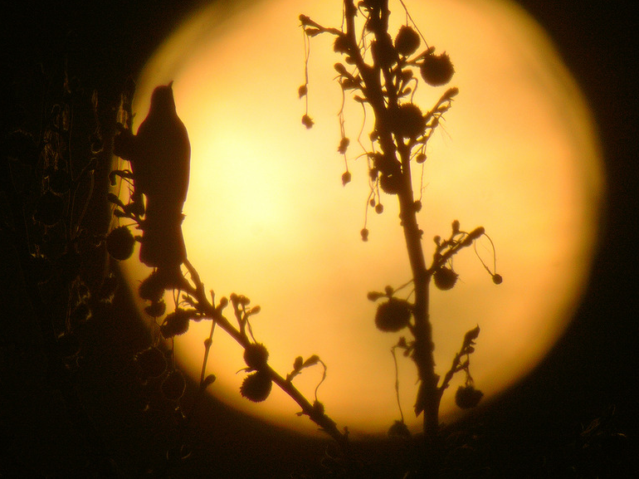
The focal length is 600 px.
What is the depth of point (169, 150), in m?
0.493
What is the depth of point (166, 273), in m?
0.484
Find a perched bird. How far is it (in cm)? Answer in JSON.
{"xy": [161, 179], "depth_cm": 48.1}
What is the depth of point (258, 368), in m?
0.510
